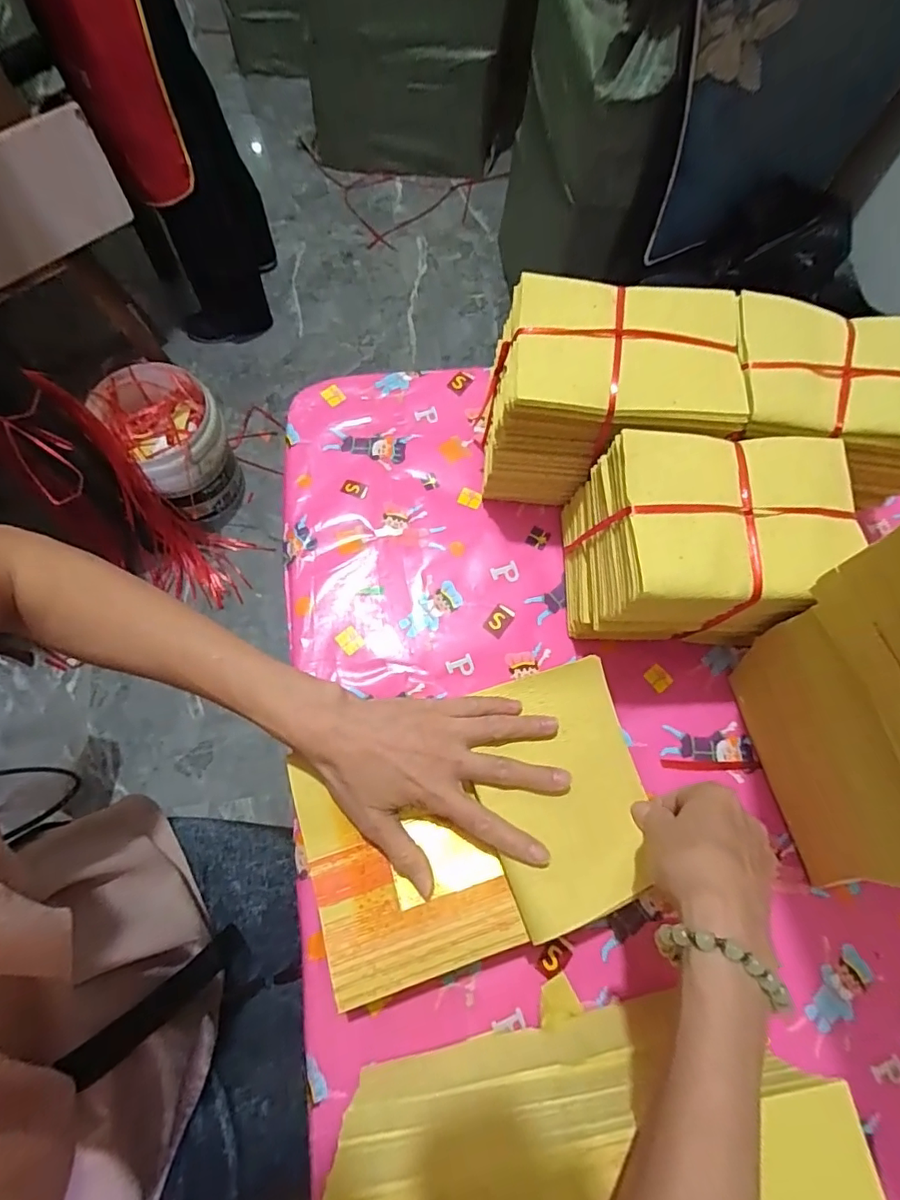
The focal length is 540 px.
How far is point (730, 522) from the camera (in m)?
0.35
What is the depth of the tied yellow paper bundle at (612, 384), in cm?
44.7
